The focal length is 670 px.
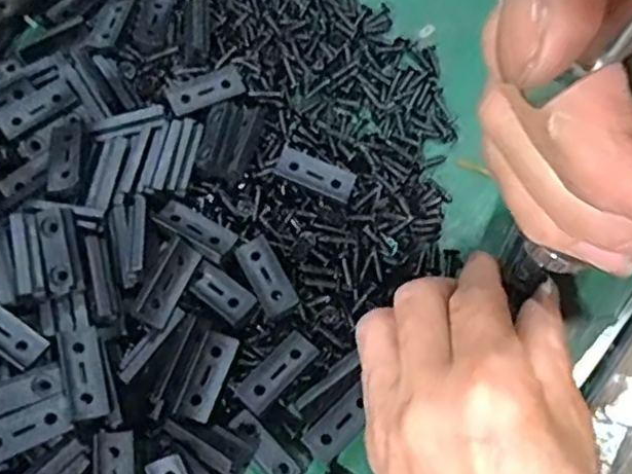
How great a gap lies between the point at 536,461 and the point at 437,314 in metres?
0.057

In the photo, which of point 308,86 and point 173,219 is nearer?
point 173,219

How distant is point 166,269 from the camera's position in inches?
10.60

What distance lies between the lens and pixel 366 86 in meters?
0.325

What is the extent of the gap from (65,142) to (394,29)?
0.170 metres

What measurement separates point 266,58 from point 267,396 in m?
0.164

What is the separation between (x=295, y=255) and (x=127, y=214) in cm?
7.3

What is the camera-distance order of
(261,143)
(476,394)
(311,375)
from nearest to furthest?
(476,394) < (311,375) < (261,143)

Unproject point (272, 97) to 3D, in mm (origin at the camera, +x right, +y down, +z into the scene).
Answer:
(-21, -67, 321)

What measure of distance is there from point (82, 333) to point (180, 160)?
3.22 inches

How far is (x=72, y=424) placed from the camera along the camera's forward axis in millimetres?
249

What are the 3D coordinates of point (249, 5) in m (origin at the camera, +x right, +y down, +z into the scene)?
(-0.034, -0.119, 0.343)

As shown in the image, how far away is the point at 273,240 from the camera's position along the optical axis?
0.294m

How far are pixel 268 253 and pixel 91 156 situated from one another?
89mm

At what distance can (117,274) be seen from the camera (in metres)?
0.274

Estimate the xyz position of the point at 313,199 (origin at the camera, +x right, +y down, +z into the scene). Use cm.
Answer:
(-0.1, -1.6, 29.7)

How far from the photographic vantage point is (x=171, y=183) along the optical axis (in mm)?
284

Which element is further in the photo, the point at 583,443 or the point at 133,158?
the point at 133,158

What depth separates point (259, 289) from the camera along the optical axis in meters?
0.272

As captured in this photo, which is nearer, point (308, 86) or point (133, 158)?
point (133, 158)

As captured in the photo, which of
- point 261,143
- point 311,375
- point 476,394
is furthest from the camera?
point 261,143

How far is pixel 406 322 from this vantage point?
23.1cm

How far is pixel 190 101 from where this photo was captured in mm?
307
